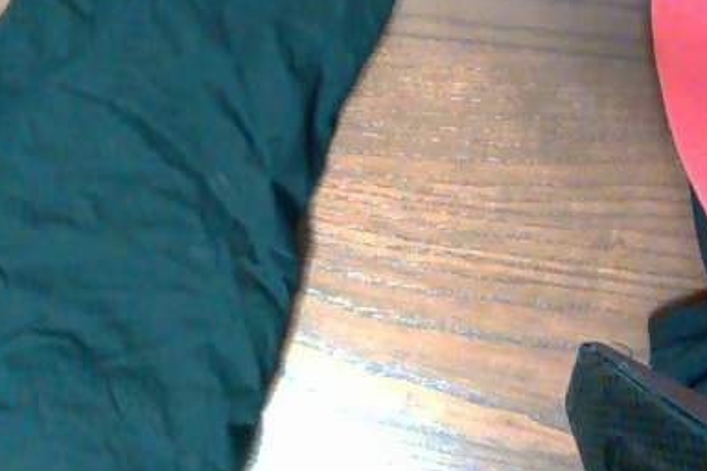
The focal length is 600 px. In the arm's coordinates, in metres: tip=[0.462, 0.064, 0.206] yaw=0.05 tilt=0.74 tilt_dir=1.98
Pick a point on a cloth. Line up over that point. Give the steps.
Cloth: pixel (92, 260)
Spot straight below the gripper: (405, 350)
Offset right in the picture ~ -0.180 m
Offset up in the picture ~ 0.049 m
Picture right, in the arm's axes = (cos(yaw), sin(yaw)) = (cos(0.05), sin(0.05)) = (0.999, 0.050)
Picture up, in the arm's axes = (-sin(yaw), cos(yaw)) = (-0.050, 0.999)
Move = offset right * picture right + offset up * picture up = -0.180 * (0.999, 0.050) + 0.049 * (-0.050, 0.999) = (-0.182, 0.040) m
New position = tip + move = (0.462, 0.064) + (-0.182, 0.040) = (0.280, 0.104) m
Distance to move = sqrt((-0.182)**2 + 0.040**2) = 0.186 m
Already lined up (within 0.02 m)? 0.186 >= 0.02, so no
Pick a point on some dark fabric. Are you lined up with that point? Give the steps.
Dark fabric: pixel (706, 354)
Spot straight below the gripper: (405, 350)
Offset right in the picture ~ 0.122 m
Offset up in the picture ~ 0.000 m
Picture right, in the arm's axes = (cos(yaw), sin(yaw)) = (cos(0.05), sin(0.05)) = (0.999, 0.050)
Picture up, in the arm's axes = (-sin(yaw), cos(yaw)) = (-0.050, 0.999)
Move = offset right * picture right + offset up * picture up = 0.122 * (0.999, 0.050) + 0.000 * (-0.050, 0.999) = (0.122, 0.006) m
New position = tip + move = (0.462, 0.064) + (0.122, 0.006) = (0.584, 0.070) m
Distance to move = sqrt(0.122**2 + 0.006**2) = 0.122 m
Lined up (within 0.02 m)? 0.122 >= 0.02, so no
